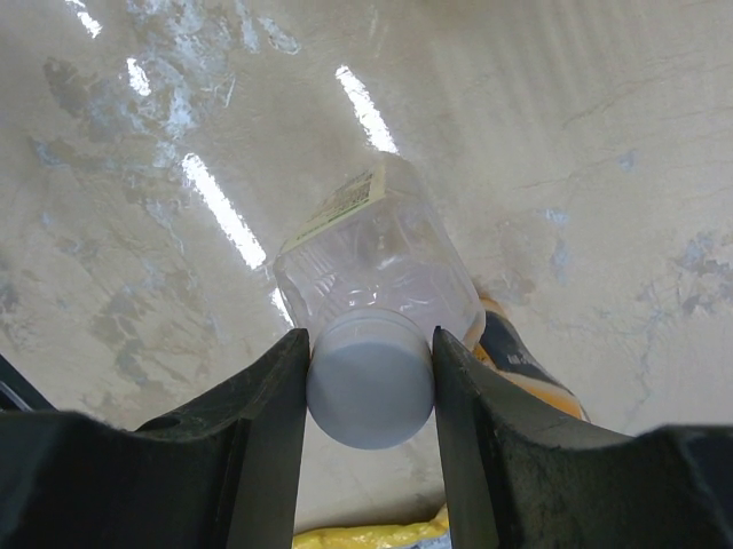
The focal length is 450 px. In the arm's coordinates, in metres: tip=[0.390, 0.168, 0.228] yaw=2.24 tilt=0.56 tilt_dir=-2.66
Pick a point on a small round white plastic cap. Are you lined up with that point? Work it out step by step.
Small round white plastic cap: at (370, 374)
Where the gripper would land: (371, 335)
Gap right in the image: about -0.002 m
Gap up in the image: about -0.004 m
Image right, in the arm's axes = (cos(yaw), sin(yaw)) = (cos(2.24), sin(2.24)) = (-0.620, 0.784)
Image up, in the arm's axes = (-sin(yaw), cos(yaw)) = (-0.784, -0.620)
Move = gap right * image right + gap up * image up = -0.002 * (-0.620, 0.784) + (-0.004) * (-0.784, -0.620) = (0.004, 0.001) m
New position = tip + move = (0.390, 0.168) + (0.004, 0.001) = (0.394, 0.169) m
Distance to move = sqrt(0.004^2 + 0.001^2) = 0.004 m
Lined up (within 0.02 m)? 0.004 < 0.02, so yes
